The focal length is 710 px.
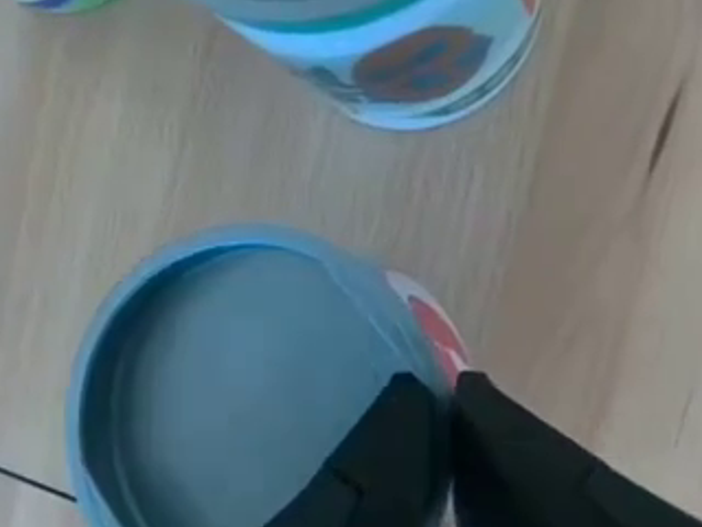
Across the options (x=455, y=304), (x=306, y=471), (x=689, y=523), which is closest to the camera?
(x=689, y=523)

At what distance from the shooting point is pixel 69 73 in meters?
0.197

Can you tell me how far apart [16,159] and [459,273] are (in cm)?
12.7

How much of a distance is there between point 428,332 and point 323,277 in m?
0.021

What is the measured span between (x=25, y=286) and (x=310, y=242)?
0.398 feet

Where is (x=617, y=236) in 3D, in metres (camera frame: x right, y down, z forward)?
(0.076, -0.008, 0.201)

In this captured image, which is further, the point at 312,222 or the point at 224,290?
the point at 312,222

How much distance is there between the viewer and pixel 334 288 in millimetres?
116

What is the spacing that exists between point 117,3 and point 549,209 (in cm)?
13.2

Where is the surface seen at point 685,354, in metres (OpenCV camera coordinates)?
(0.094, 0.025, 0.196)

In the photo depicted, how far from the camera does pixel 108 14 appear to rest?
0.635ft

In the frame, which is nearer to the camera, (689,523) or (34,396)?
(689,523)

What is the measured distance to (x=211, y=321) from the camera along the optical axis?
0.396 ft

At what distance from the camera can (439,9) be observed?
102 mm

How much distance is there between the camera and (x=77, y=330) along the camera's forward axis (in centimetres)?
19.6

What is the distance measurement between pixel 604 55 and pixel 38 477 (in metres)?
0.200

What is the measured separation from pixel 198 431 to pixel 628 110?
14.9cm

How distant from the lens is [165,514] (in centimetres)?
12.2

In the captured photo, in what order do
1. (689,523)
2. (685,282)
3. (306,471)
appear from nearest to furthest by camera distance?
(689,523)
(306,471)
(685,282)

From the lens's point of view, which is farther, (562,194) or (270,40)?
(562,194)

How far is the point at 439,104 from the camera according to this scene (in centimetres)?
15.0

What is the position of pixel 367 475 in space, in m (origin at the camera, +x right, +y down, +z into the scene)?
(0.002, 0.021, 0.070)

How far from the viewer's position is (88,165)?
0.195 metres
